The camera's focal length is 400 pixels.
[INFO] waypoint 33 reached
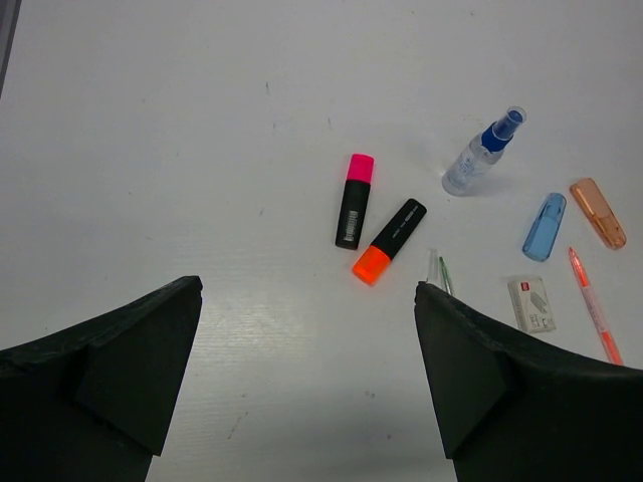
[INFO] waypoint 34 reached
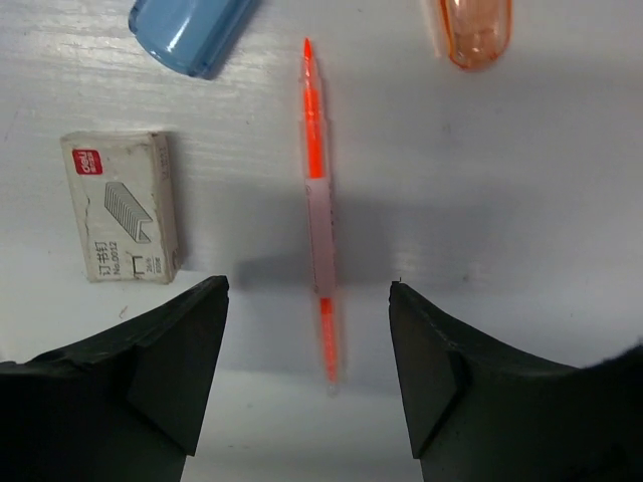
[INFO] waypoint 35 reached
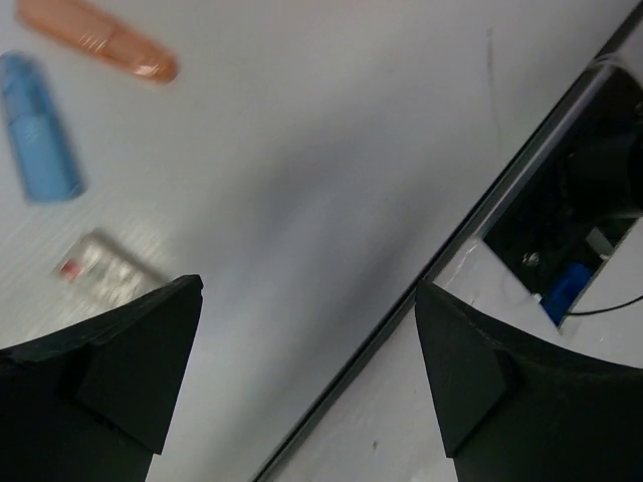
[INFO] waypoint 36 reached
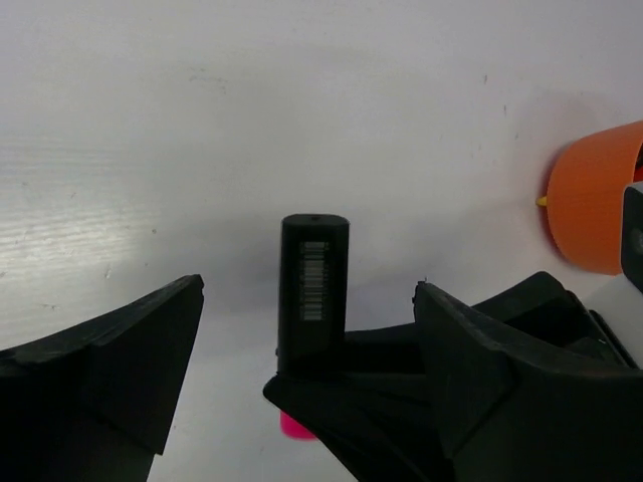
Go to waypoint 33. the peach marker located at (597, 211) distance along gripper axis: 22.4 centimetres
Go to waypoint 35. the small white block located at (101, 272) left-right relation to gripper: left
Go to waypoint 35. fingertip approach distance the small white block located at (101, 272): 4.9 centimetres
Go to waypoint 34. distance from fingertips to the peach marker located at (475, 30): 10.4 centimetres
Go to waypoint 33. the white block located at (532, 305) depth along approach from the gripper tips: 12.2 centimetres
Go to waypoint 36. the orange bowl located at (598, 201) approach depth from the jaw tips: 16.3 centimetres
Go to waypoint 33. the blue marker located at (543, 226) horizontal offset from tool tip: 24.3 centimetres right
